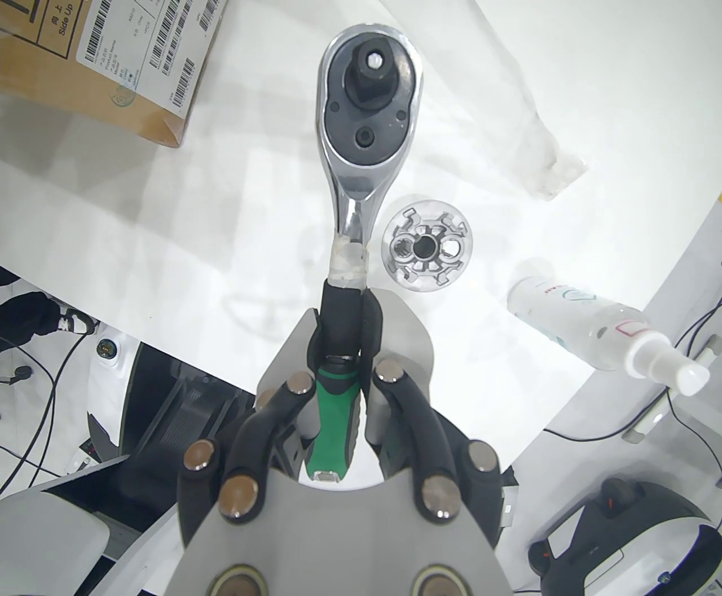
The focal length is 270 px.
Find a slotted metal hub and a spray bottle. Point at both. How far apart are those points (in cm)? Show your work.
Slotted metal hub: at (428, 252), depth ≈ 17.9 cm
Spray bottle: at (586, 329), depth ≈ 15.3 cm
Offset across the image ≈ 9.9 cm
Depth offset = 17.9 - 15.3 = 2.6 cm
Distance = sqrt(offset across the image^2 + depth offset^2) = sqrt(9.9^2 + 2.6^2) = 10.2 cm
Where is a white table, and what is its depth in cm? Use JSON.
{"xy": [168, 224], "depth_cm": 24.4}
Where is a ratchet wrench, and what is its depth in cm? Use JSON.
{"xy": [368, 120], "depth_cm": 8.9}
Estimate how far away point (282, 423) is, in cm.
7.4
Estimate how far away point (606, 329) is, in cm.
14.3
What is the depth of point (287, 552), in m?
0.050
